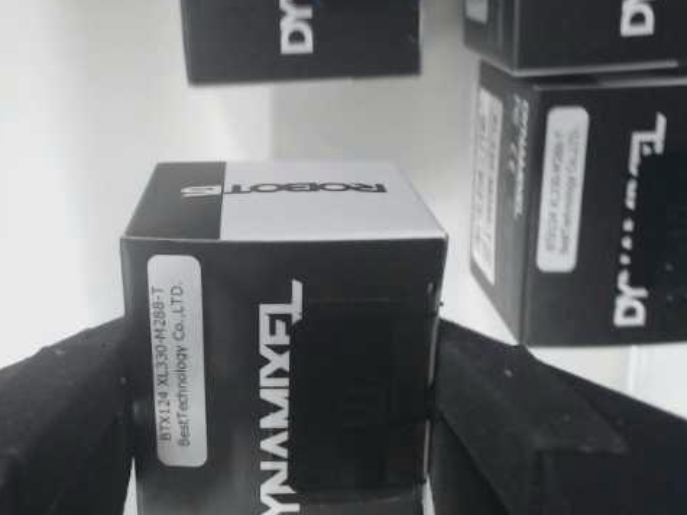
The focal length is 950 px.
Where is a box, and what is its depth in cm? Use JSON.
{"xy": [284, 279], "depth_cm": 13.2}
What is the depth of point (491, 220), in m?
0.227
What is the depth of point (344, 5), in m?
0.181
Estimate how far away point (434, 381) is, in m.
0.145
